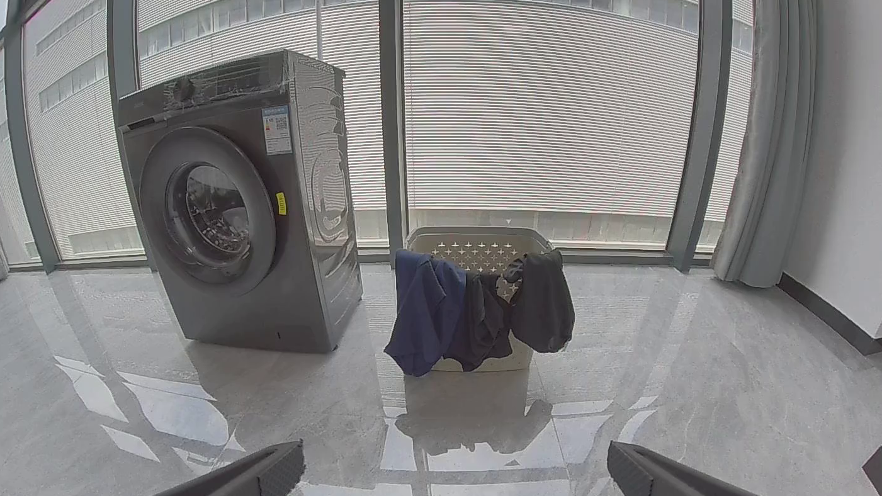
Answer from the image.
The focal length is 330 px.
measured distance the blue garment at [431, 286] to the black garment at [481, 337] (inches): 6.6
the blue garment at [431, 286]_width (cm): 14.5
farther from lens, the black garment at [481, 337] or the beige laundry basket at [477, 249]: beige laundry basket
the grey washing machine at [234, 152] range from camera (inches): 25.7
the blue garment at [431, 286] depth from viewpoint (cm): 72.1
